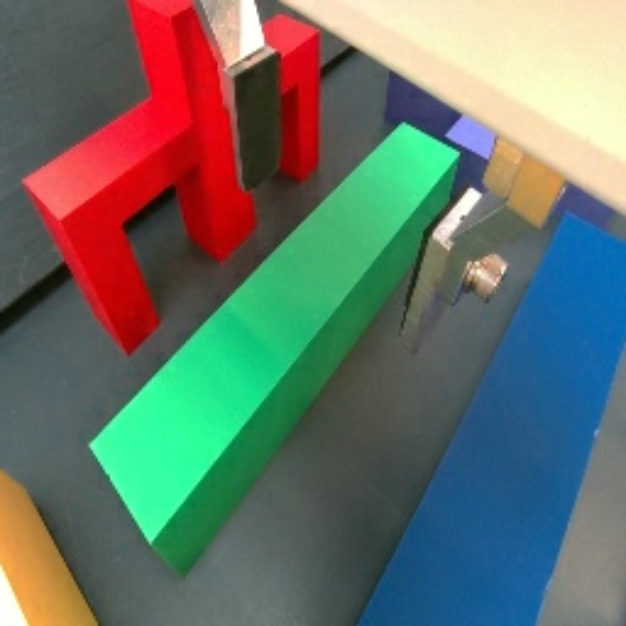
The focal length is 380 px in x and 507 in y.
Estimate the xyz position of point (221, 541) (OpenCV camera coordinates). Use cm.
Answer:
(-3.3, 6.6, 14.7)

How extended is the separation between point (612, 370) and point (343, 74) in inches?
10.38

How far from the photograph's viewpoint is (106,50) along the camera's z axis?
22.3 cm

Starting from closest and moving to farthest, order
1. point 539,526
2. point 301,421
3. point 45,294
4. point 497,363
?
point 539,526, point 497,363, point 301,421, point 45,294

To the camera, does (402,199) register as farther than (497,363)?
Yes

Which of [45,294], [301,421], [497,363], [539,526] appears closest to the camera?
[539,526]

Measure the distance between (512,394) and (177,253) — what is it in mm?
180

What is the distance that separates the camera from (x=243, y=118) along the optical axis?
5.01 inches

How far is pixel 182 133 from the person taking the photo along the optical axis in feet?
0.545

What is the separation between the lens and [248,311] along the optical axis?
0.155 meters

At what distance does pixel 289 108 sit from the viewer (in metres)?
0.227

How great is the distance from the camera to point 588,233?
17.4 centimetres

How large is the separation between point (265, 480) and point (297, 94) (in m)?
0.158

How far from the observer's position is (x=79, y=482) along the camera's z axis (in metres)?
0.159

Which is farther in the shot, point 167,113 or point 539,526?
point 167,113

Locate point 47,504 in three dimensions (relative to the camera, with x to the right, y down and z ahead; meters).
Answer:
(-0.106, 0.058, 0.155)

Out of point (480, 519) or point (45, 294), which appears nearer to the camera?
point (480, 519)

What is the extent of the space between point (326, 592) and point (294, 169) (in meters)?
0.186

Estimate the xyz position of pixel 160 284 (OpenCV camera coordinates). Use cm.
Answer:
(-8.1, -1.3, 21.2)

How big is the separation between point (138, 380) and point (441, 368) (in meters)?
0.145

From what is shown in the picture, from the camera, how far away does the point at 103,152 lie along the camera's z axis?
159 mm

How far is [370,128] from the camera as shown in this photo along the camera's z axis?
11.14 inches

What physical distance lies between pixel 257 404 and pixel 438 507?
6.4 cm
